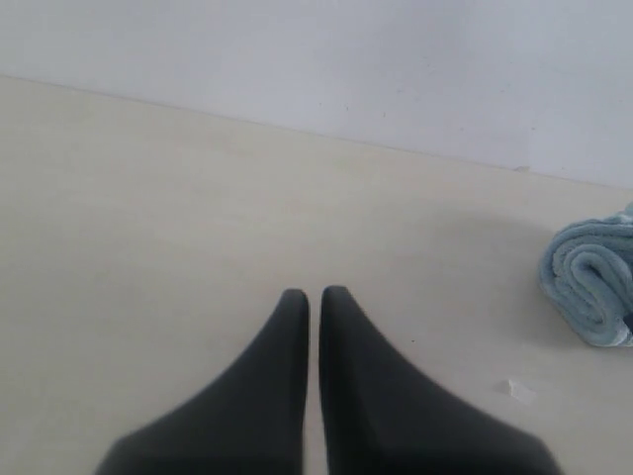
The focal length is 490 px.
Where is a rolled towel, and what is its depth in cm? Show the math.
Position in the image: (588, 282)
Endpoints: (585, 221), (585, 341)
Size in the image = 341 - 221 = 120 px
Actual size ≈ 9.9 cm
Distance = focal length × actual size / size in the image = 490 × 9.9 / 120 = 40.4 cm
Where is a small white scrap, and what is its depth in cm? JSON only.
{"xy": [519, 389], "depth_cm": 35.1}
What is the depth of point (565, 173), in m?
0.662
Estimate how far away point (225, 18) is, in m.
0.572
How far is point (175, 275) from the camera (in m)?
0.380
